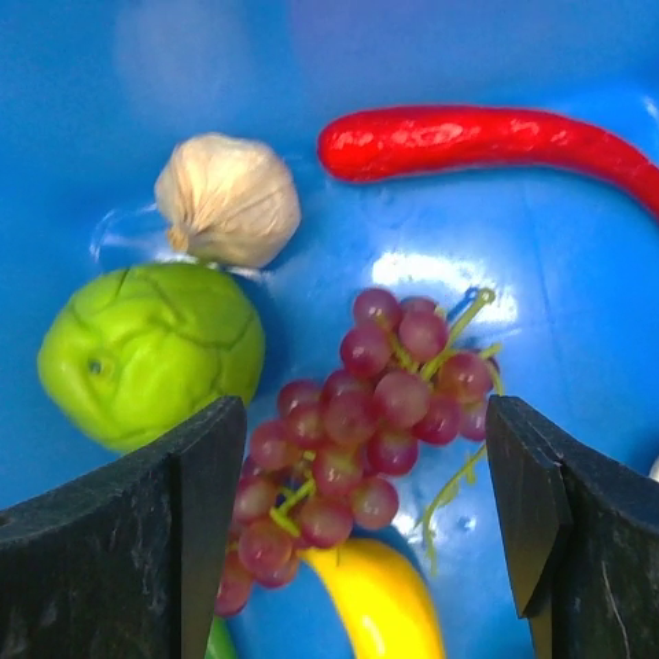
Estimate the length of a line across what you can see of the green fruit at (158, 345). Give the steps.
Real size ≈ 6.8 cm
Opposite edges: (46, 392), (253, 306)
Size in pixels = √((253 − 46)² + (392 − 306)²) = 224 px
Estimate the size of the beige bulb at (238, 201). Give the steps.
Real size ≈ 4.9 cm
Opposite edges: (156, 186), (300, 214)
Size in pixels = √((300 − 156)² + (214 − 186)²) = 147 px
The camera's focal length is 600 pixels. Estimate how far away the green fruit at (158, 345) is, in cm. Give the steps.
Depth = focal length × real size / size in pixels = 600 × 6.8 / 224 = 18.2 cm
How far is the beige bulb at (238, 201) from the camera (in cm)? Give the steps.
Depth = focal length × real size / size in pixels = 600 × 4.9 / 147 = 20.0 cm
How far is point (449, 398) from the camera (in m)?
0.209
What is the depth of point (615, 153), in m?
0.225
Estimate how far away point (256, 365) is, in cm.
20.7
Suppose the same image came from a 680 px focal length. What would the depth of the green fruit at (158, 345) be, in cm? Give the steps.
Depth = focal length × real size / size in pixels = 680 × 6.8 / 224 = 20.6 cm
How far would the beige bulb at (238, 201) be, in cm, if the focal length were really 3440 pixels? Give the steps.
Depth = focal length × real size / size in pixels = 3440 × 4.9 / 147 = 114.7 cm
